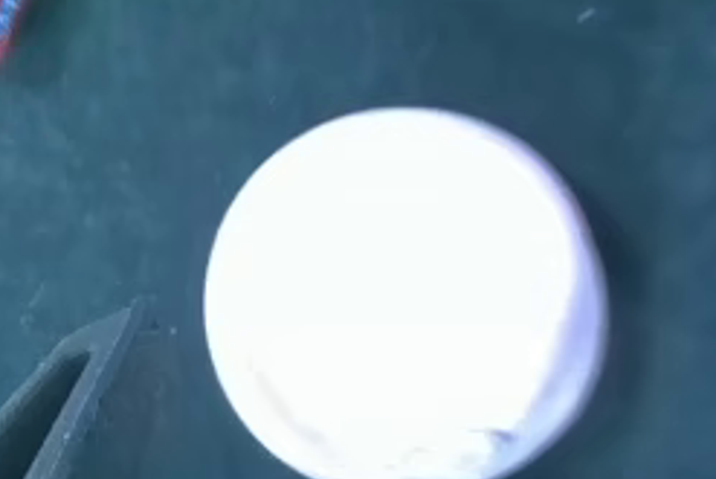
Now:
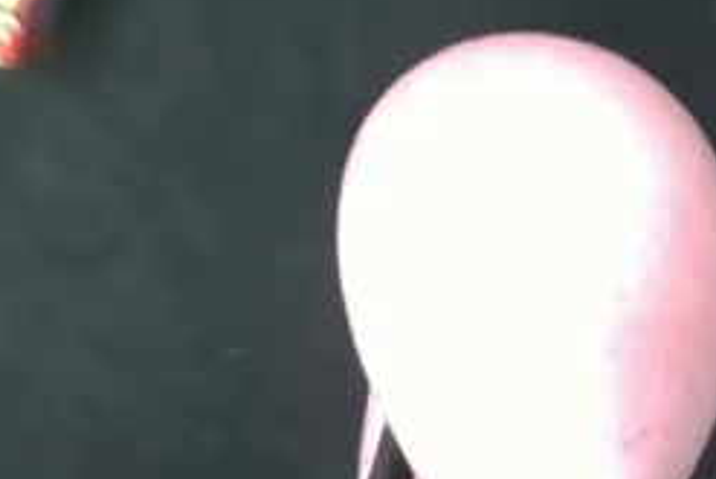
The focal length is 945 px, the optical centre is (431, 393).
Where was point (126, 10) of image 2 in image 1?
[75, 24]
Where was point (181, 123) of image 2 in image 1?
[124, 124]
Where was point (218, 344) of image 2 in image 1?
[162, 327]
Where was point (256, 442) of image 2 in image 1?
[198, 421]
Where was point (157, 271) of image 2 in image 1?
[106, 259]
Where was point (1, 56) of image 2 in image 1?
out of view
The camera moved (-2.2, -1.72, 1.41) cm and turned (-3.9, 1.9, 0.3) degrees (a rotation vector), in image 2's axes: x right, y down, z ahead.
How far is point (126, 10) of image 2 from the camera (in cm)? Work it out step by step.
Same point in image 1: (75, 24)
Lens distortion: small
Without the rotation = (75, 24) rotated by (3.9, -1.9, -0.3) degrees = (25, -56)
Shift in x = 25 - 126 = -101 px
Pixels from centre = 25 - 431 = -406 px
Depth = (focal length × move right - pixels from centre × move ahead) / shift = (945 × (-2.2) - (-406) × 1.41) / (-101) = (-2079 - (-572.46)) / (-101) = -1506.54 / (-101) = 14.9 cm
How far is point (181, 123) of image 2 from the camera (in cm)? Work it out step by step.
Same point in image 1: (124, 124)
Lens distortion: small
Without the rotation = (124, 124) rotated by (3.9, -1.9, -0.3) degrees = (80, 51)
Shift in x = 80 - 181 = -101 px
Pixels from centre = 80 - 431 = -351 px
Depth = (focal length × move right - pixels from centre × move ahead) / shift = (945 × (-2.2) - (-351) × 1.41) / (-101) = (-2079 - (-494.91)) / (-101) = -1584.09 / (-101) = 15.7 cm
